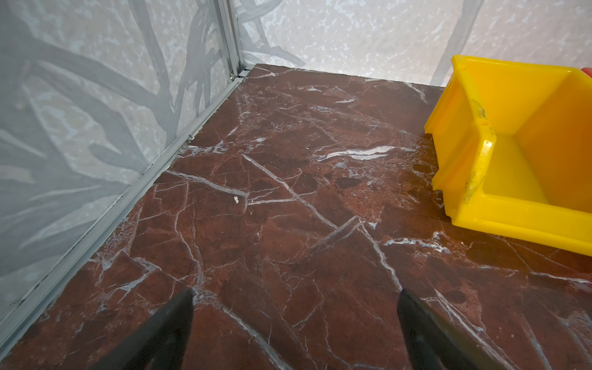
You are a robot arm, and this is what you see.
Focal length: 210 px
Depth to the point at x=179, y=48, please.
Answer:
Approximately 12.8 inches.
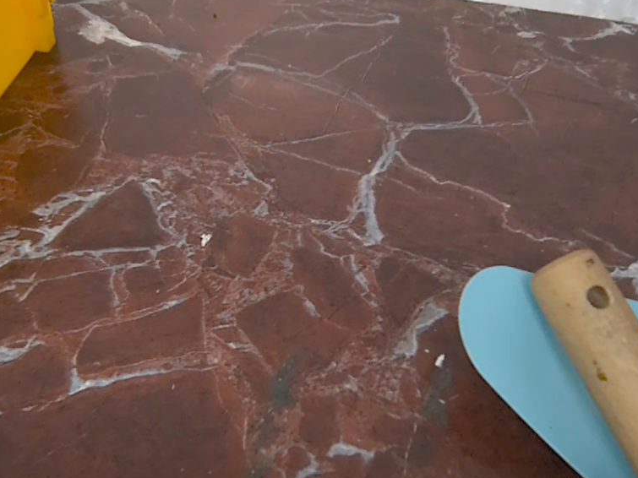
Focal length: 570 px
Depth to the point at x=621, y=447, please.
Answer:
Approximately 7.1 inches.
